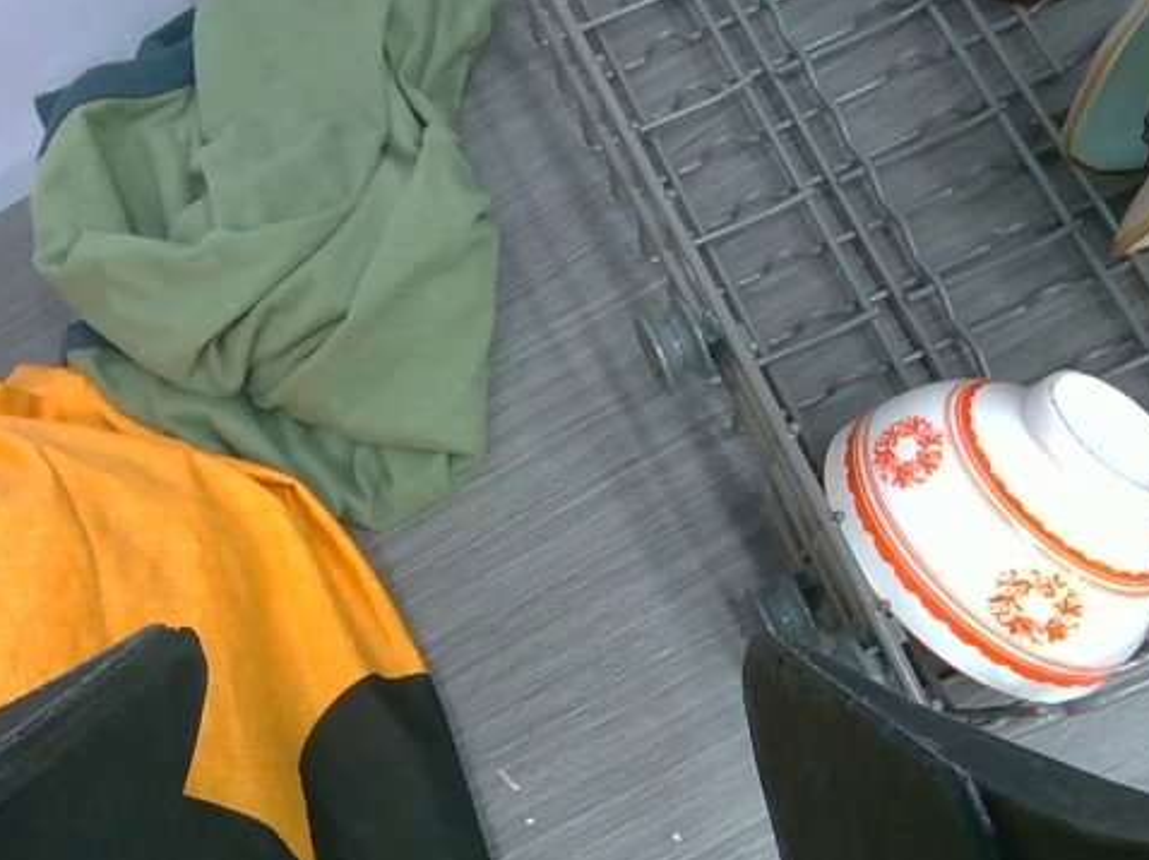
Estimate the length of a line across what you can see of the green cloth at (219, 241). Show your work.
Physical size ≈ 18.5 cm
Opposite edges: (37, 241), (496, 241)
Size in pixels = 496 − 37 = 459 px
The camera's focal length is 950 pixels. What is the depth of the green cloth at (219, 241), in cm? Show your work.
Depth = focal length × physical size ÷ size in pixels = 950 × 18.5 ÷ 459 = 38.3 cm
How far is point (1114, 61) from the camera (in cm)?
27.2
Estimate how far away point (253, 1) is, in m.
0.397
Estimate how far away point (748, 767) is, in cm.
35.3
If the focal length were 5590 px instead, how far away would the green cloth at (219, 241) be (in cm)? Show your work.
Depth = focal length × physical size ÷ size in pixels = 5590 × 18.5 ÷ 459 = 225.3 cm
